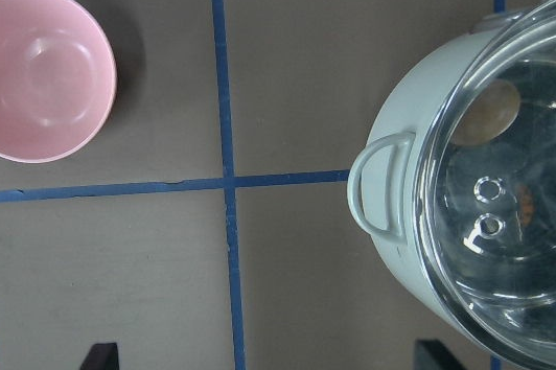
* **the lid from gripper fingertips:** 31.0cm
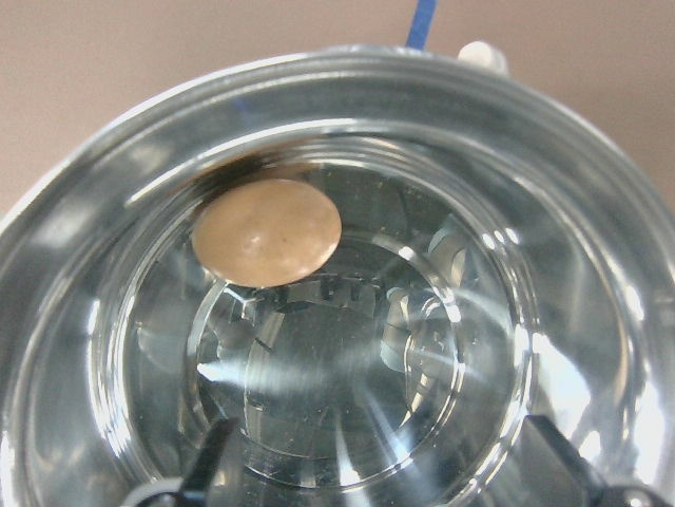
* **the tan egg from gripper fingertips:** 8.1cm
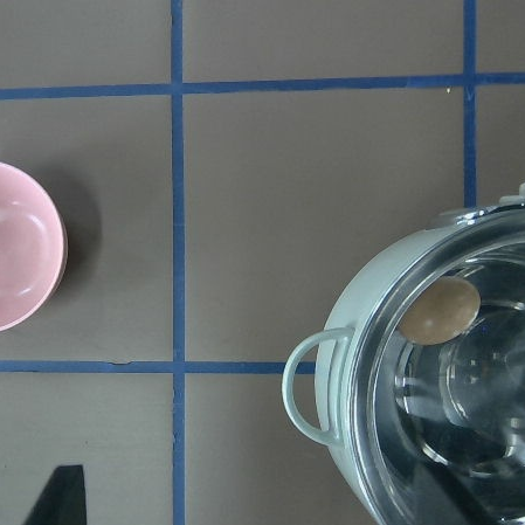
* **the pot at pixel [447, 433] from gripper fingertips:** 29.7cm
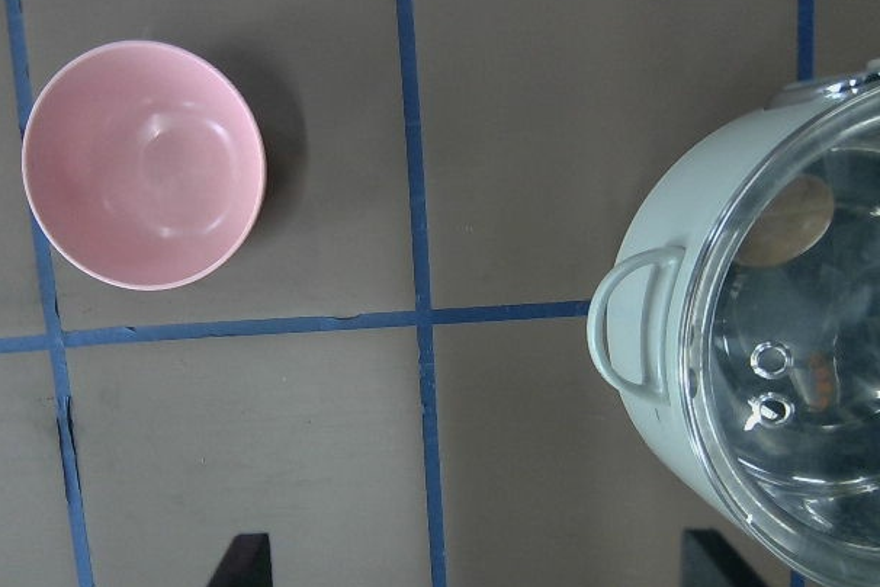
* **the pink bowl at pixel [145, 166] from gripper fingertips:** 34.4cm
